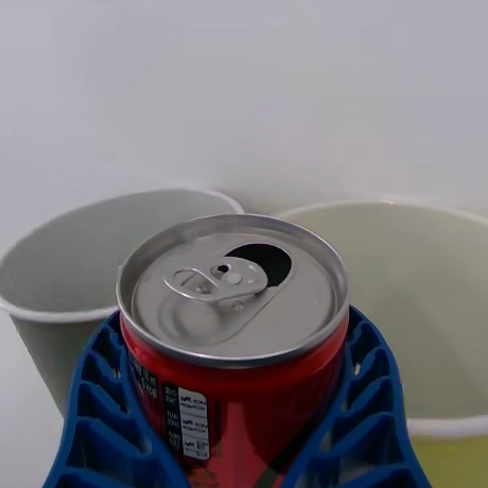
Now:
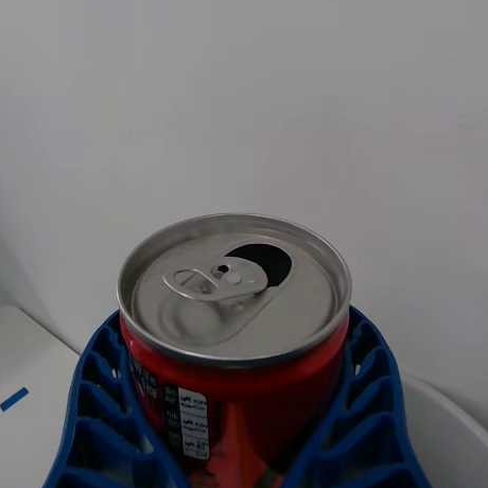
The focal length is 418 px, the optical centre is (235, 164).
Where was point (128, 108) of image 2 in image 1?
[9, 30]
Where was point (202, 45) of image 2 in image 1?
out of view
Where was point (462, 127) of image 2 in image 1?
[196, 13]
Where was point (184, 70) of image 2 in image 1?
out of view
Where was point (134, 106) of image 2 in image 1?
[13, 27]
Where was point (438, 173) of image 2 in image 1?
[190, 42]
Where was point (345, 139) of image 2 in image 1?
[144, 30]
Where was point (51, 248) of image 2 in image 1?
out of view
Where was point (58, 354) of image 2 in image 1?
out of view
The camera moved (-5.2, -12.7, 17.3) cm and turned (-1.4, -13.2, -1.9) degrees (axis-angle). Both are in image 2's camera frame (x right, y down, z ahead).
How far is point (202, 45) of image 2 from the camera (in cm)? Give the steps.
In image 1: out of view, so can't triangulate
Estimated depth ~ 27.3 cm
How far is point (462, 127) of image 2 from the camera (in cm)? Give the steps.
In image 1: (196, 13)
Lens distortion: small
With the camera's turn undone = (196, 13) rotated by (1.4, 13.2, 1.9) degrees = (298, 1)
Disparity in x = 298 - 462 = -164 px
Pixels from centre = 298 - 235 = 63 px
Depth = (focal length * move right - pixels from centre * move ahead) / disparity = (418 * (-5.2) - 63 * 17.3) / (-164) = (-2173.6 - 1089.9) / (-164) = -3263.5 / (-164) = 19.9 cm
